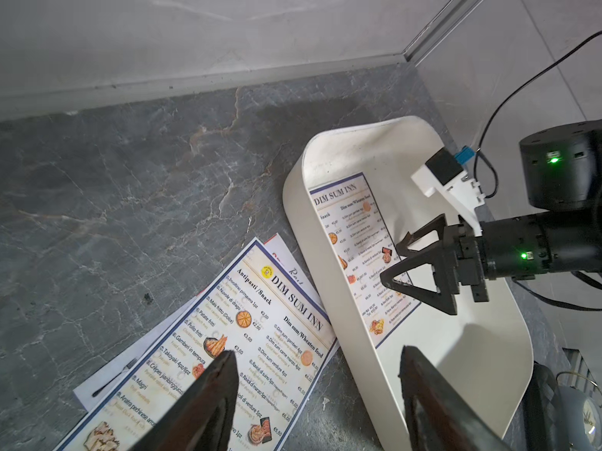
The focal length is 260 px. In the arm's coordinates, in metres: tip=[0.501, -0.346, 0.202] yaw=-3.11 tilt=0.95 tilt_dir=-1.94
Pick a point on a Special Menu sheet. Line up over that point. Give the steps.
Special Menu sheet: pixel (254, 315)
Going straight down, the gripper lands at: (226, 344)
Error right in the picture ≈ 0.023 m
Error up in the picture ≈ 0.024 m
Picture right, in the arm's axes = (cos(yaw), sin(yaw)) = (cos(-3.11), sin(-3.11)) = (-1.000, -0.032)
Picture up, in the arm's axes = (-sin(yaw), cos(yaw)) = (0.032, -1.000)
Move = error right * picture right + error up * picture up = 0.023 * (-1.000, -0.032) + 0.024 * (0.032, -1.000) = (-0.022, -0.025) m
New position = tip + move = (0.501, -0.346) + (-0.022, -0.025) = (0.479, -0.371) m
Length of the move = sqrt((-0.022)^2 + (-0.025)^2) = 0.033 m
Lined up to begin with (within 0.02 m)? 0.033 >= 0.02, so no
